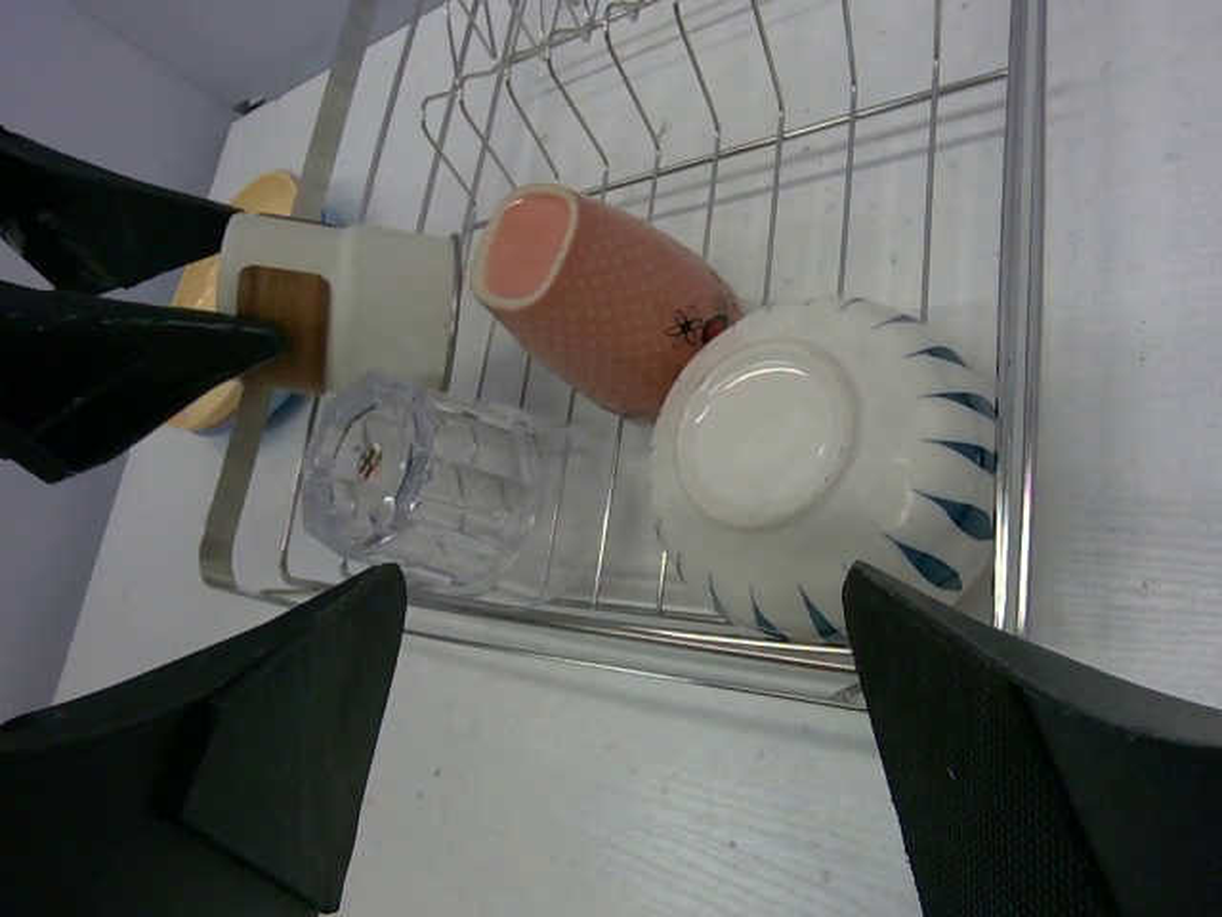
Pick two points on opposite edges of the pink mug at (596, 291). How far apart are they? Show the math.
True span ≈ 5.8 cm
Edge pixels: (542, 364), (647, 225)
Apparent span = √((647 − 542)² + (364 − 225)²) = 174 px
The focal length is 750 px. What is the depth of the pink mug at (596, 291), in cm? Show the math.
Distance = focal length × true span / apparent span = 750 × 5.8 / 174 = 25.0 cm
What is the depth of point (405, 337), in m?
0.28
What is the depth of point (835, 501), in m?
0.19
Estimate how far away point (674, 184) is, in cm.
36.3
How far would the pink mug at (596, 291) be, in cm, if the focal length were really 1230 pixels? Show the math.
Distance = focal length × true span / apparent span = 1230 × 5.8 / 174 = 41.0 cm
